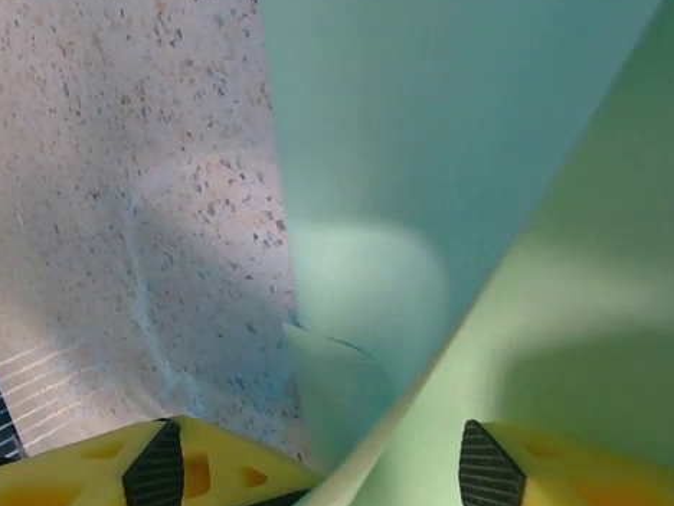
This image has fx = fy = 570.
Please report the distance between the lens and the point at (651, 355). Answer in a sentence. The camera is separated from the point at (651, 355) by 0.082 m.
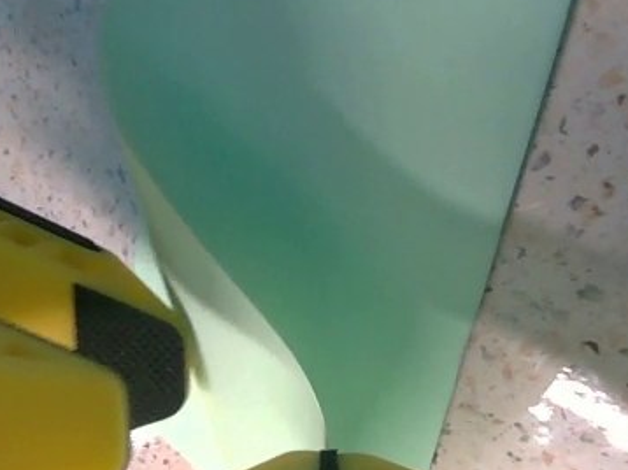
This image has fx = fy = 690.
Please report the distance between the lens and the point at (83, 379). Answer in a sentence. The camera is separated from the point at (83, 379) by 0.088 m.
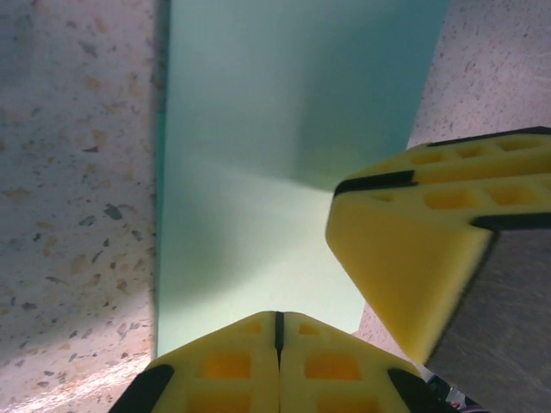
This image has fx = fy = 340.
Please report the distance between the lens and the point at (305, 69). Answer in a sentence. The camera is separated from the point at (305, 69) by 0.108 m.
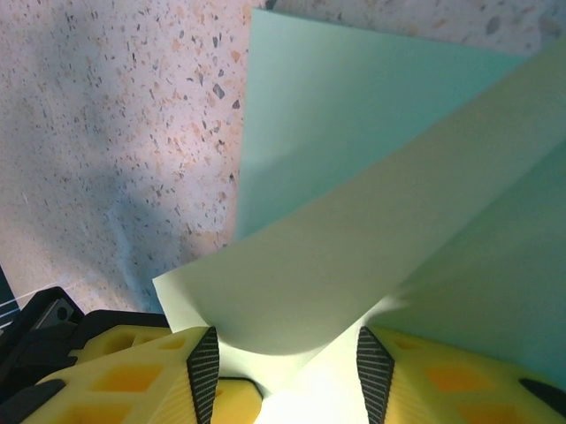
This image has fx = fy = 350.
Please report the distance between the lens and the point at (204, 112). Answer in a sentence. The camera is separated from the point at (204, 112) by 0.105 m.
